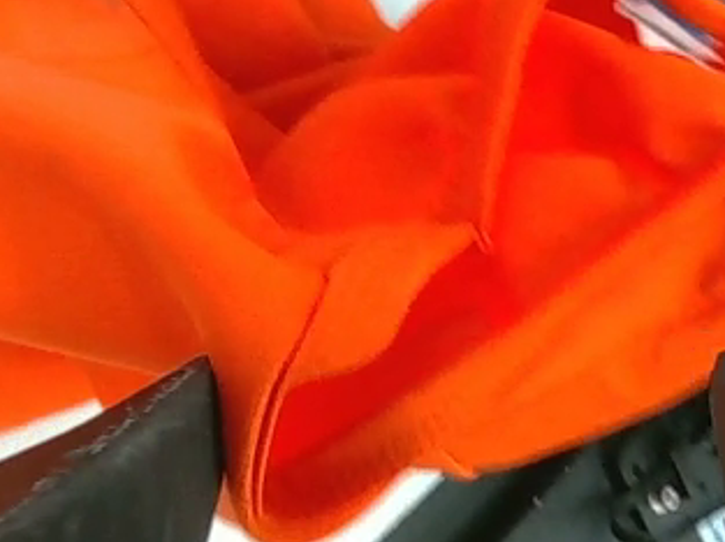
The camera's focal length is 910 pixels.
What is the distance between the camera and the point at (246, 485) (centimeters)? 14.5 centimeters
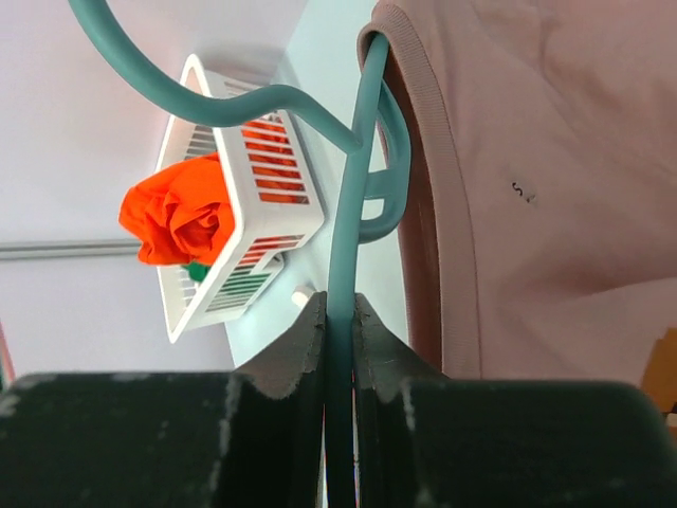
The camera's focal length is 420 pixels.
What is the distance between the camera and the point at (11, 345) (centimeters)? 77.5 centimeters
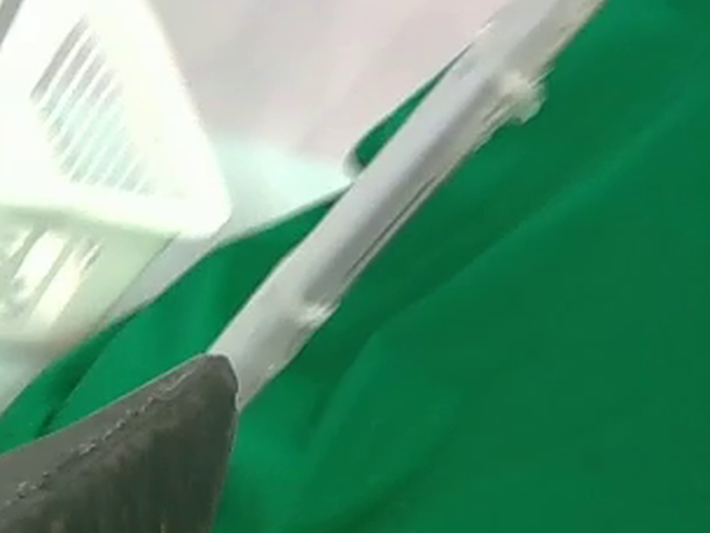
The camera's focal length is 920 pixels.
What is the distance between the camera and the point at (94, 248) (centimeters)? 51.2 centimeters
